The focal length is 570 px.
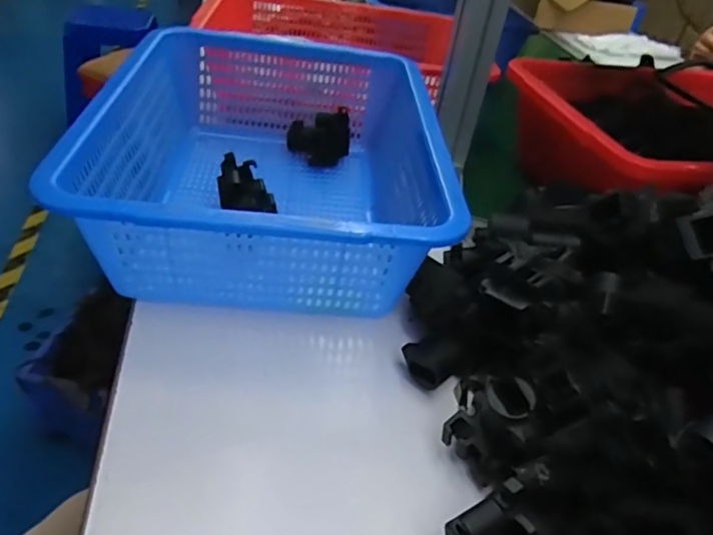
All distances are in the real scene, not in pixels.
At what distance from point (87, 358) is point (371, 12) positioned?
83.6 cm

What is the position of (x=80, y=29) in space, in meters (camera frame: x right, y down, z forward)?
(-1.050, -0.905, 2.166)

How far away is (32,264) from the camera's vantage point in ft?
5.318

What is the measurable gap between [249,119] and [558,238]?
42.7 centimetres

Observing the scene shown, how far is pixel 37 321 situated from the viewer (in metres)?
1.422

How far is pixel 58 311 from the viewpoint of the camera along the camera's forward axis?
1.471 m

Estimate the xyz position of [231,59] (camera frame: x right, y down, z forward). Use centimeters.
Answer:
(-14.8, -24.7, 67.9)

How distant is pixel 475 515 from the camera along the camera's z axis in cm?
30.3

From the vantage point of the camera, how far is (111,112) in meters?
0.483

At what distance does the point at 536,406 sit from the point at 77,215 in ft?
1.016

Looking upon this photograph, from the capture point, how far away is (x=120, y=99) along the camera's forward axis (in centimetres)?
50.2

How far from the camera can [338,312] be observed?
0.473 meters

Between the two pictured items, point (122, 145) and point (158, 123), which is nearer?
point (122, 145)

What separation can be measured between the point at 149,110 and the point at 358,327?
31.0cm

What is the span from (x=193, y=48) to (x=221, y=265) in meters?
0.350

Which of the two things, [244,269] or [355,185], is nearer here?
[244,269]

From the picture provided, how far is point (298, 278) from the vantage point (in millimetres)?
437

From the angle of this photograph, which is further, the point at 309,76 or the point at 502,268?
the point at 309,76

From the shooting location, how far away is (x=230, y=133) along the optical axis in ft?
2.352

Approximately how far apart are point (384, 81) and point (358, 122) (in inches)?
2.31

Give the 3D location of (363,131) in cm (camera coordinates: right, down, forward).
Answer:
(0.8, -17.0, 72.0)

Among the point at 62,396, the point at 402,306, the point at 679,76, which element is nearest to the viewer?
the point at 402,306

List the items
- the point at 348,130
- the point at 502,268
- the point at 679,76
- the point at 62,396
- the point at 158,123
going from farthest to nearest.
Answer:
the point at 62,396
the point at 679,76
the point at 348,130
the point at 158,123
the point at 502,268
